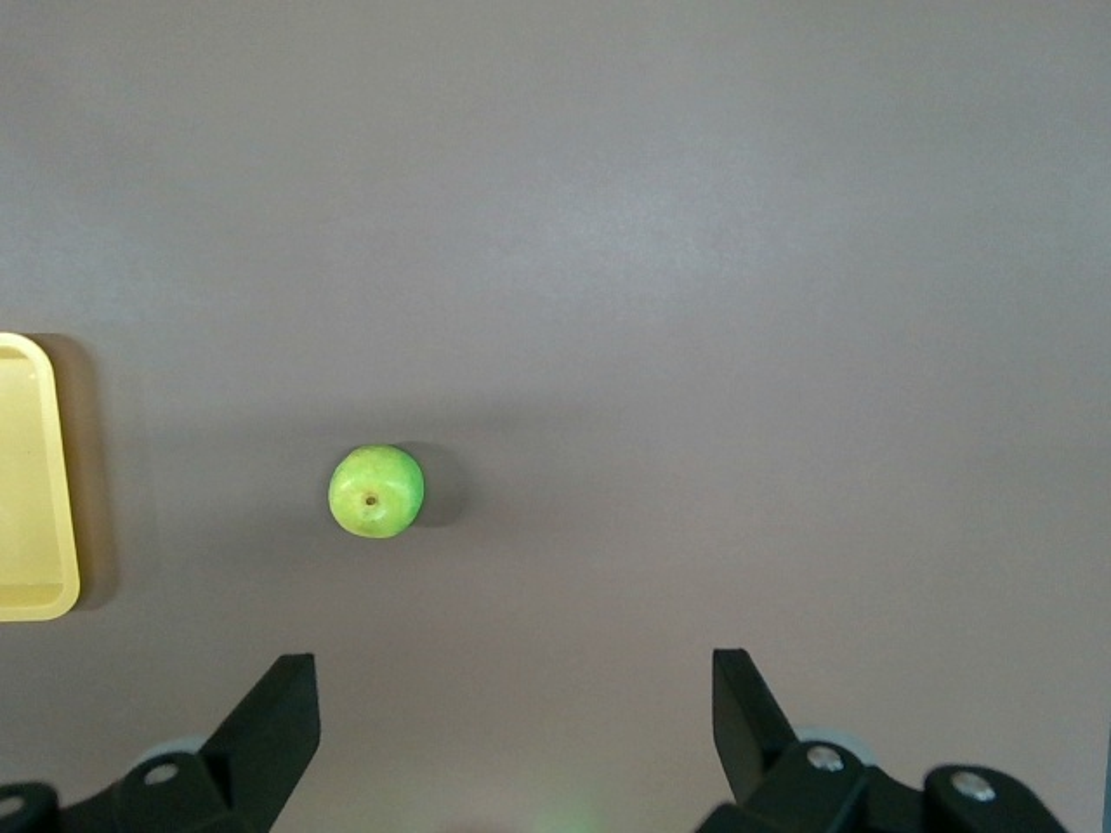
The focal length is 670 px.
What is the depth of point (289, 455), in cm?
62.8
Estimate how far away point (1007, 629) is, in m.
0.68
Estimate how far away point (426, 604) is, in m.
0.65
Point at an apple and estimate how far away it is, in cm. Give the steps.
Position in the image: (375, 490)
Opposite edges: (328, 491), (422, 491)
Apparent size = 422 - 328 = 94 px
Actual size ≈ 7.9 cm
Distance from the camera = focal length * actual size / apparent size = 670 * 7.9 / 94 = 56.3 cm
